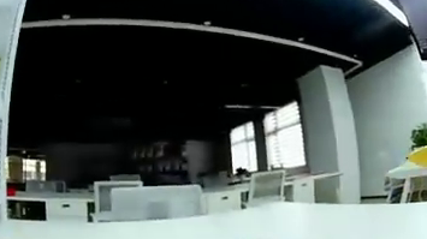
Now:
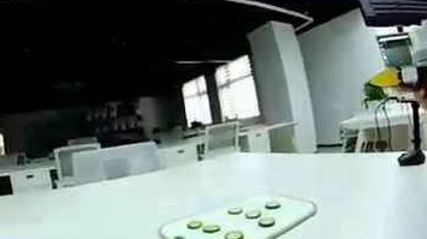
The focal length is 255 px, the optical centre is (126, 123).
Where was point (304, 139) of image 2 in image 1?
[349, 191]
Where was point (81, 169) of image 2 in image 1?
[119, 206]
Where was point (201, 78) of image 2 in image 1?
[249, 124]
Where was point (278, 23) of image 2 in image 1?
[327, 67]
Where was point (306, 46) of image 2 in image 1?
[354, 91]
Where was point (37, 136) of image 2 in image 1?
[82, 168]
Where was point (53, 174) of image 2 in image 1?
[90, 207]
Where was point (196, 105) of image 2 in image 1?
[243, 151]
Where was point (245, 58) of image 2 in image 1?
[294, 104]
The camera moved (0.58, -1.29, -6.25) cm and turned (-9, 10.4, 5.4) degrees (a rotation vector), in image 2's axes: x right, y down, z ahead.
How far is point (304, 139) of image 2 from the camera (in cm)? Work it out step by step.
Match in image 1: (349, 191)
Lens distortion: too large to triangulate
Depth by eye: about 365.4 cm
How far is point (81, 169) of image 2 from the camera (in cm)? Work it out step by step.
Match in image 1: (119, 206)
Lens distortion: small
Corrected for the turn = (119, 206) rotated by (9, -10.4, -5.4) degrees = (79, 167)
Parallax in x = 79 - 81 = -2 px, too small to triangulate
Depth by eye: about 121.7 cm
